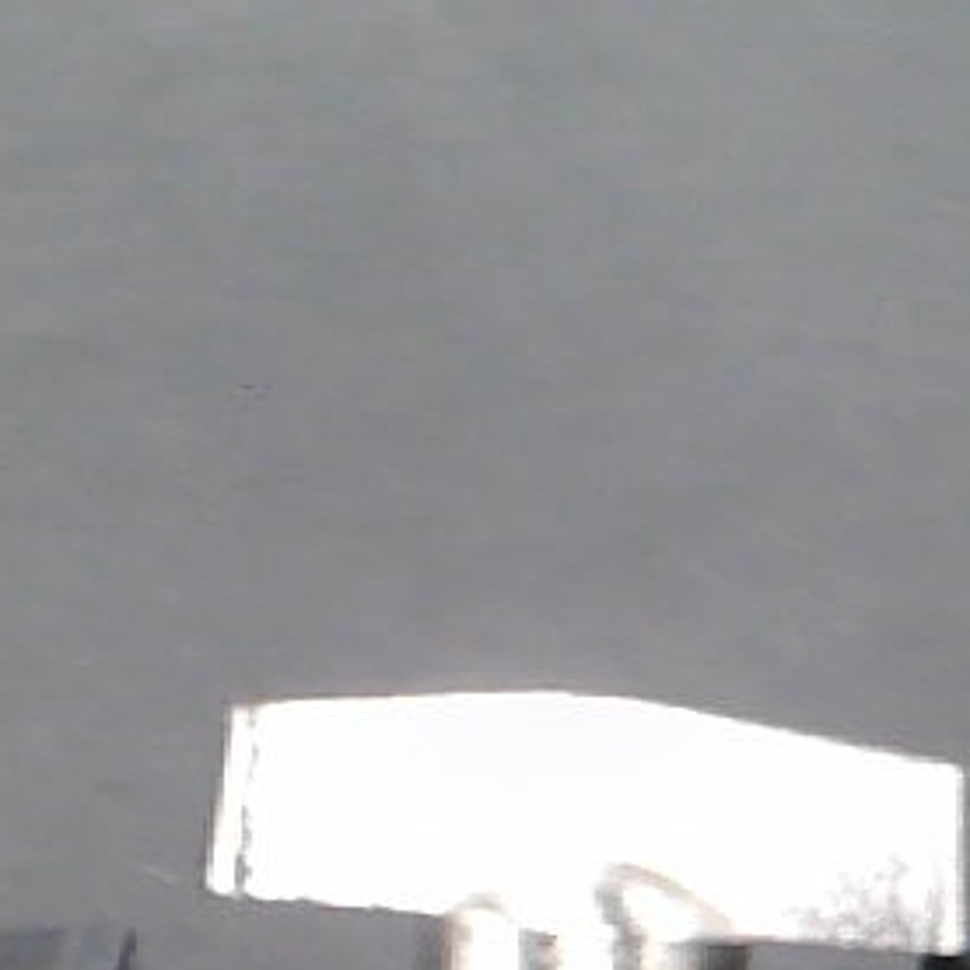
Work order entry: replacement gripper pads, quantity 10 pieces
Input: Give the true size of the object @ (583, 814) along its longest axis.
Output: roughly 4.9 cm
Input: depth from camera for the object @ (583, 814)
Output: roughly 11.1 cm
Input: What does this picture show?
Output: It shows a bright, overexposed white object with a flat, angular shape near the bottom of the view, against a plain grey surface.
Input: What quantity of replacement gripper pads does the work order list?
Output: 10 pieces
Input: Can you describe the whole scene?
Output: Most of the view is a plain, slightly blurry grey surface. Near the bottom is a very bright white shape with straight edges and a thin broken dark line by its left end, and pale rounded forms overlap its lower edge. A few dark patches show along the bottom of the photo.
